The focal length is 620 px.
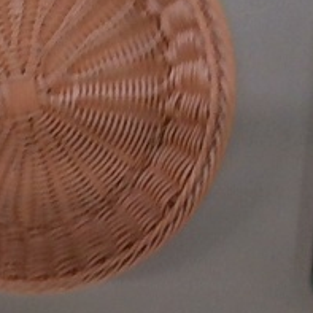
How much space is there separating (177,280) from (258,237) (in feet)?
0.24

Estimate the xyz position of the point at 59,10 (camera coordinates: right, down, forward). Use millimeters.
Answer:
(-70, -104, 450)

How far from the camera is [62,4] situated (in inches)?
17.71

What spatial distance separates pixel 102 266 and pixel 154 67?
151 mm

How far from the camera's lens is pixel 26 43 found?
1.488 ft

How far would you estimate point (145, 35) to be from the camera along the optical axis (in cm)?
46.0

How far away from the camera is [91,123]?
473 millimetres

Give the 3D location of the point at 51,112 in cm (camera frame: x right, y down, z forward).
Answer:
(-8.0, -3.4, 46.7)

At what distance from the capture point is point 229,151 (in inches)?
19.75

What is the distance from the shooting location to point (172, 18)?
443 mm

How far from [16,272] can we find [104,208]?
0.09m

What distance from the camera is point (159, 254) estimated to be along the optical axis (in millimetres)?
521

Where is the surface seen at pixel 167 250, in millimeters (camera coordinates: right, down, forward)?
(8, 78, 520)

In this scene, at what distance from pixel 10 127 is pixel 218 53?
16.1 cm

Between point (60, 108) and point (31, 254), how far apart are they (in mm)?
117

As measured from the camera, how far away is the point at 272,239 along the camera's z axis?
20.63 inches

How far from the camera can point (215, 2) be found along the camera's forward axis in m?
0.42

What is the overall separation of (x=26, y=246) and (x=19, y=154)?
0.243 ft
